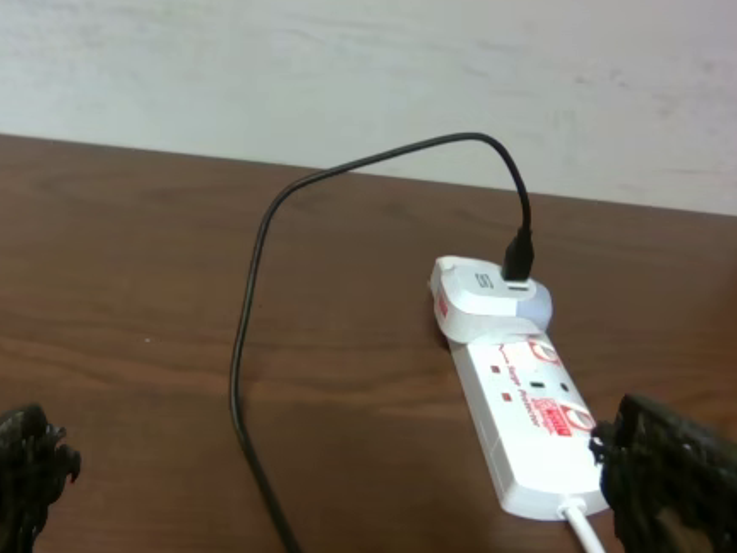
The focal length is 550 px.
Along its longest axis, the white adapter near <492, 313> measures 15.7 cm.
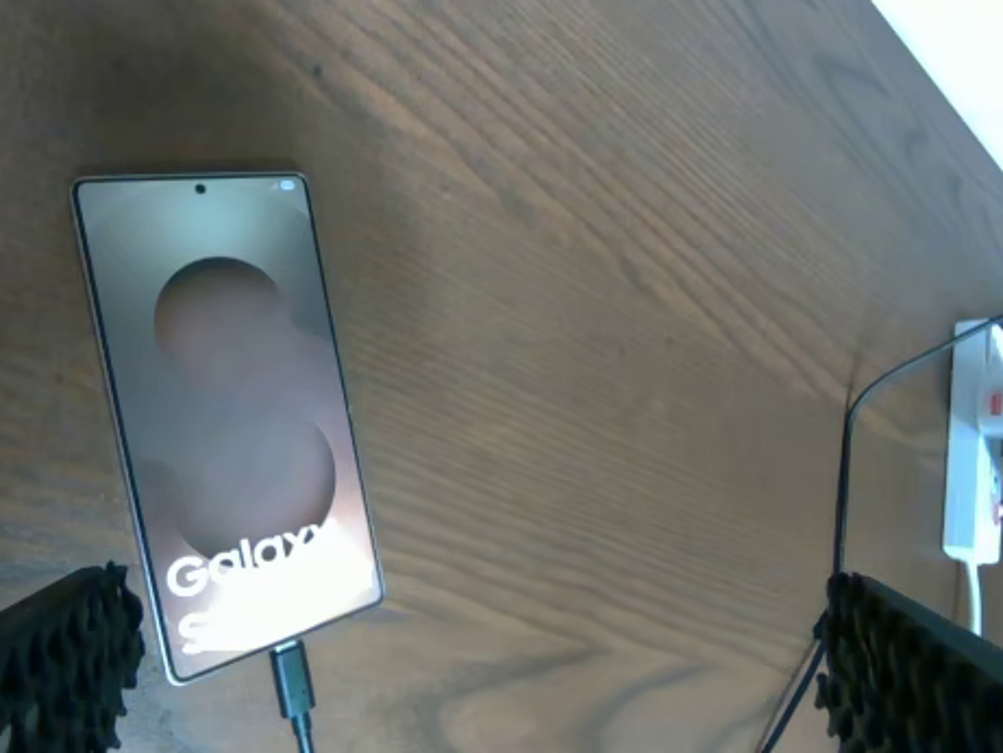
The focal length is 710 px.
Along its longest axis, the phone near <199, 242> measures 15.8 cm.
